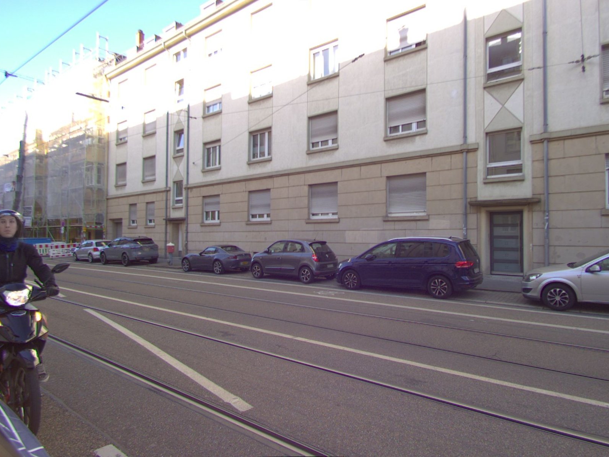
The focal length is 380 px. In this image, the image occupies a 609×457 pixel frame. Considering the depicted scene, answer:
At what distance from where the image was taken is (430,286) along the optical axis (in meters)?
10.5

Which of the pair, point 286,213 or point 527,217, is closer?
point 527,217

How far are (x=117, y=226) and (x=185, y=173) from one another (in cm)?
1077

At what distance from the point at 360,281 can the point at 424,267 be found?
206cm

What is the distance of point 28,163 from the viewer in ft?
125

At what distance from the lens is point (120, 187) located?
29794mm

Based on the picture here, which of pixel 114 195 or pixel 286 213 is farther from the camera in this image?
pixel 114 195

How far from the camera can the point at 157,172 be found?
26702 mm

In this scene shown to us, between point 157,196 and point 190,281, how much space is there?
14.8 metres

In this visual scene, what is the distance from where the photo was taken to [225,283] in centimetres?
1319

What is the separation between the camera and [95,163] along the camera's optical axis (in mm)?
30493

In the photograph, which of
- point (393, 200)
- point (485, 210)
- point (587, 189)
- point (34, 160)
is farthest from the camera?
point (34, 160)

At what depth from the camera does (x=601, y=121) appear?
37.2 feet

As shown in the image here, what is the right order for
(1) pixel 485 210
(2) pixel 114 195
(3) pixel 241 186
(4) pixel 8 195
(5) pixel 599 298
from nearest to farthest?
(5) pixel 599 298 → (1) pixel 485 210 → (3) pixel 241 186 → (2) pixel 114 195 → (4) pixel 8 195

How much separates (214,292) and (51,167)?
3194cm

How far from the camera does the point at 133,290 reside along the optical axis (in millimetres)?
10975

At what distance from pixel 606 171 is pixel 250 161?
612 inches

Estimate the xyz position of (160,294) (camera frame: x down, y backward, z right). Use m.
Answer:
(1.70, -10.03, -3.80)

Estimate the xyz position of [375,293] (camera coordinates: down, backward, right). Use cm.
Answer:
(191, -1151, 214)

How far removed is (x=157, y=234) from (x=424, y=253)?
2080cm

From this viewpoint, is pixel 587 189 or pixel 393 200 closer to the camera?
pixel 587 189

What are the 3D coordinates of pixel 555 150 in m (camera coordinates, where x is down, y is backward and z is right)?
(-2.40, -12.01, 7.97)

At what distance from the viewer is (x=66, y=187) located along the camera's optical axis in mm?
31893
